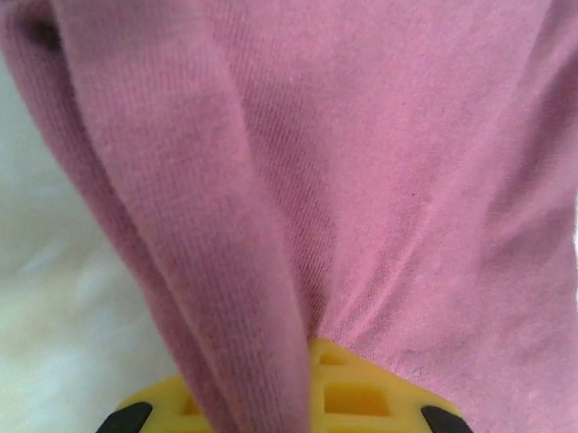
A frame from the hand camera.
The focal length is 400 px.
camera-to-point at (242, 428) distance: 59 millimetres.
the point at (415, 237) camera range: 141 millimetres.
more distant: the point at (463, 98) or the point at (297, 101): The point at (463, 98).
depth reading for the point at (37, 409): 126 millimetres.
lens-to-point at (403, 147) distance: 139 millimetres.
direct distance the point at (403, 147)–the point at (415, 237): 32 millimetres.
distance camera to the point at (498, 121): 154 millimetres.
